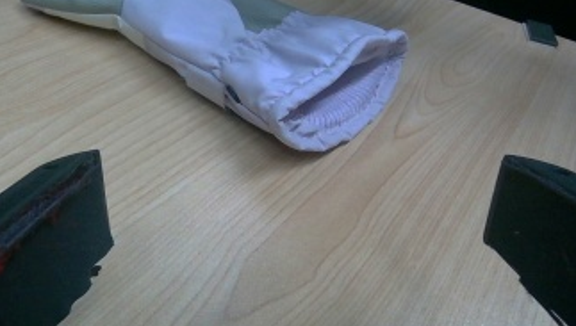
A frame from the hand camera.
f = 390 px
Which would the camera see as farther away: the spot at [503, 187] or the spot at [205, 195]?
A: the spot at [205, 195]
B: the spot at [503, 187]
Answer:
A
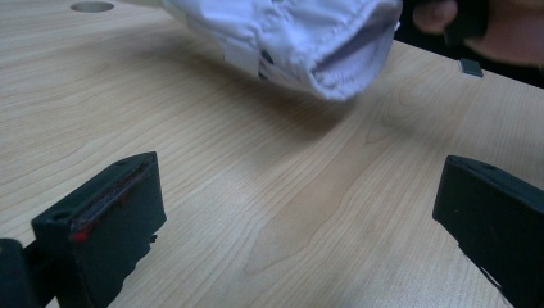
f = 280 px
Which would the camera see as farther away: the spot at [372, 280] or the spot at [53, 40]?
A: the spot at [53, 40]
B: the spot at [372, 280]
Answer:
A
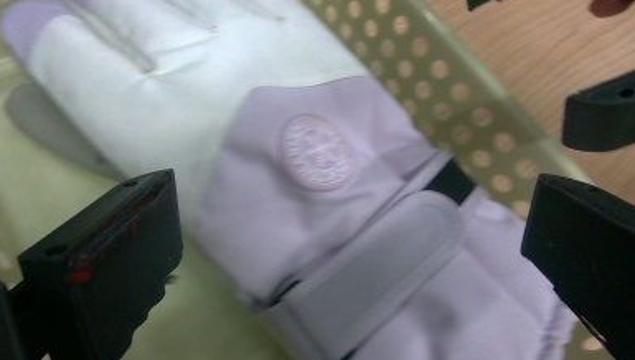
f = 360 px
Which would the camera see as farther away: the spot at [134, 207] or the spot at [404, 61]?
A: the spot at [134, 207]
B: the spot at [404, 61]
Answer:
B
